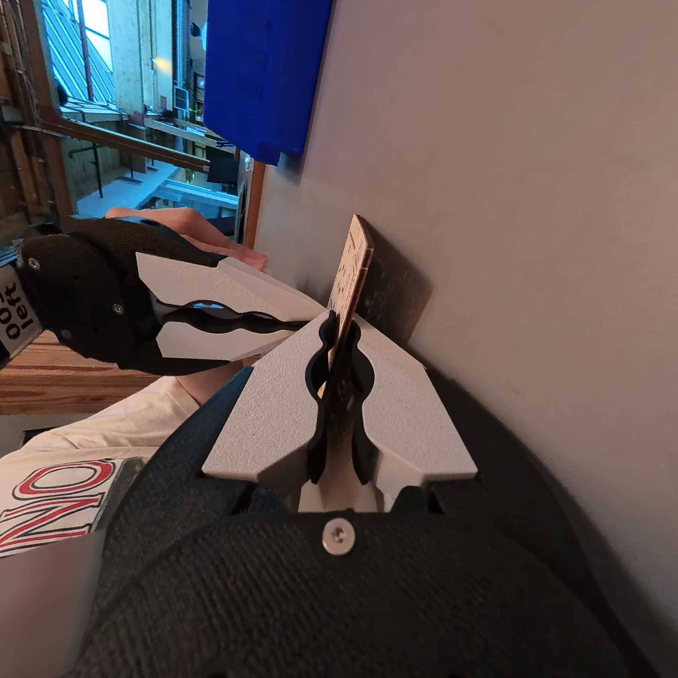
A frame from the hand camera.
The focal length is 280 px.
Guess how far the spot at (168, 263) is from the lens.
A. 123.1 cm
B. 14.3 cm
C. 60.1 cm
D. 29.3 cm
B. 14.3 cm
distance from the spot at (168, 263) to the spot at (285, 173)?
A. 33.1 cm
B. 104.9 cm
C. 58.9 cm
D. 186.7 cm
A. 33.1 cm
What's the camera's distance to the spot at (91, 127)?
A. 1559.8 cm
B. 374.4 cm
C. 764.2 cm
B. 374.4 cm
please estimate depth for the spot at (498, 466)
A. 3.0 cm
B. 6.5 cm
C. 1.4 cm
B. 6.5 cm
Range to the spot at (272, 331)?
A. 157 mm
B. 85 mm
A. 157 mm
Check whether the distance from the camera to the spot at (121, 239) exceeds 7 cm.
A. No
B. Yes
B. Yes
